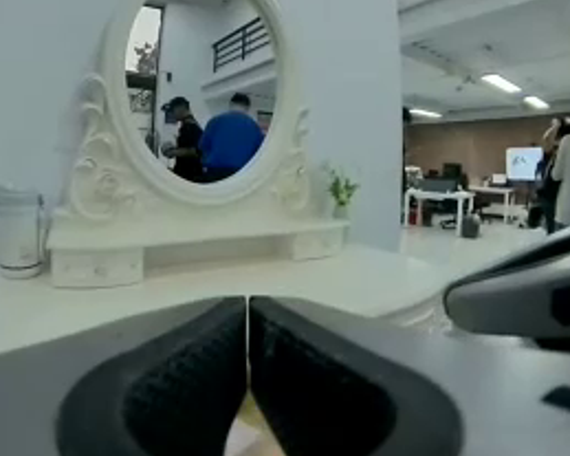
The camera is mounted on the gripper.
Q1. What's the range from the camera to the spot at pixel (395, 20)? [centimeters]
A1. 124.8 centimeters

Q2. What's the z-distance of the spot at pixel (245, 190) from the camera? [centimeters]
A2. 87.1 centimeters

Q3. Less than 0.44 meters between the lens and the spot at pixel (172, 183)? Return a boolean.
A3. False

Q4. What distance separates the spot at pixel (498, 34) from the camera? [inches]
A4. 117.4 inches

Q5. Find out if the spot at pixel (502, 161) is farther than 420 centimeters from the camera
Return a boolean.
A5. True

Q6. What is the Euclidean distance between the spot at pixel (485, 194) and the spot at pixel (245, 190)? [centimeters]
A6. 770.8 centimeters

